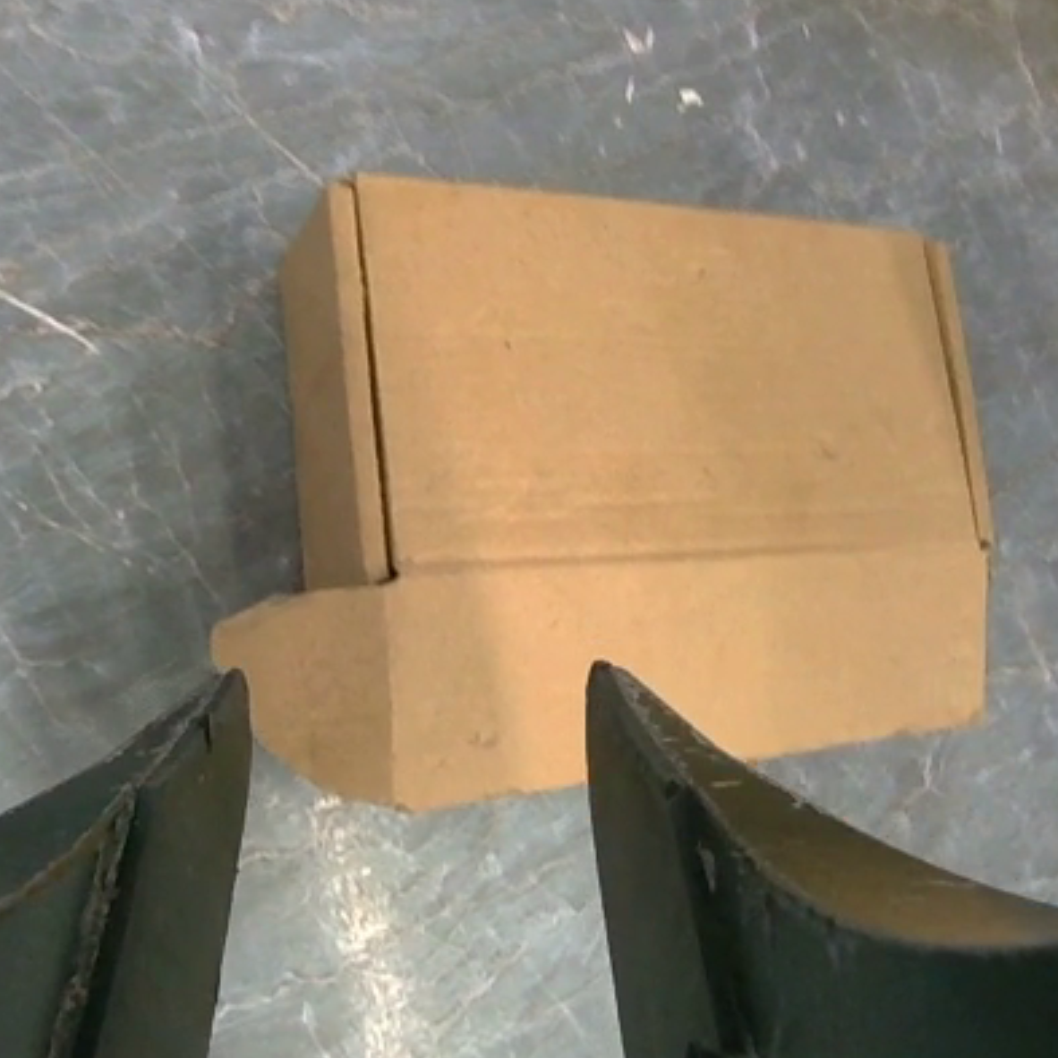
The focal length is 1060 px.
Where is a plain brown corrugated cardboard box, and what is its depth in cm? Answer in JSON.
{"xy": [661, 439], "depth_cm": 25.1}
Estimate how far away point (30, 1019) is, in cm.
6.7
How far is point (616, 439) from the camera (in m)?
0.246
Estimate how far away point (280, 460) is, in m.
0.271
